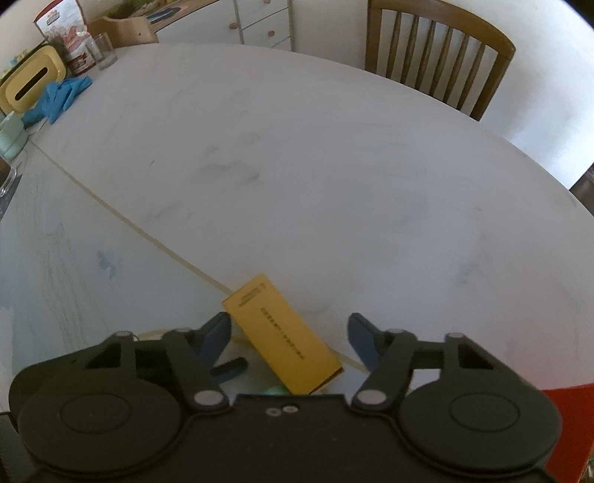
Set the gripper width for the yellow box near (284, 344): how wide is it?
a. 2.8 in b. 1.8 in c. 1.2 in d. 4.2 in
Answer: c.
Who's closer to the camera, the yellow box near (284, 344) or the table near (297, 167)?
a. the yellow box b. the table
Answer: a.
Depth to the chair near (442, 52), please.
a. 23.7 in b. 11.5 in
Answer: a.
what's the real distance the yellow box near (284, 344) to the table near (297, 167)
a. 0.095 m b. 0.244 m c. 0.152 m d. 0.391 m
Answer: c.
